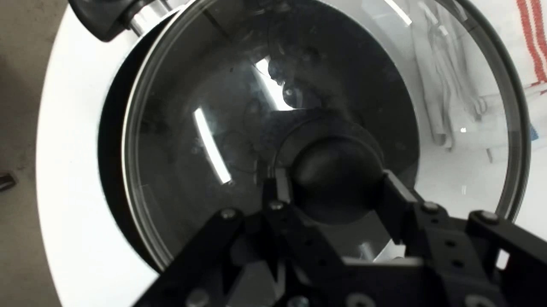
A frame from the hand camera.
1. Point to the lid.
x=183, y=140
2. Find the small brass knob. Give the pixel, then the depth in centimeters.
Not in frame.
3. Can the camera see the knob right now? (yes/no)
Yes.
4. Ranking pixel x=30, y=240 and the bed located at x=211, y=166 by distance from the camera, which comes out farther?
Not found.
